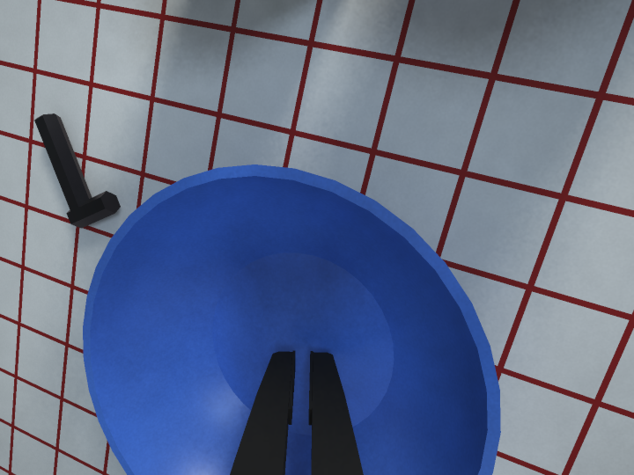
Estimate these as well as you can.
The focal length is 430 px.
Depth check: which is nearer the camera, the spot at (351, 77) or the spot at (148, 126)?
The spot at (351, 77) is nearer the lens.
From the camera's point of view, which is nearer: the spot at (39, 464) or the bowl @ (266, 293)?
The bowl @ (266, 293) sits closer.
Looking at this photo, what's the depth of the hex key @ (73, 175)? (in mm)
Maybe 168 mm.
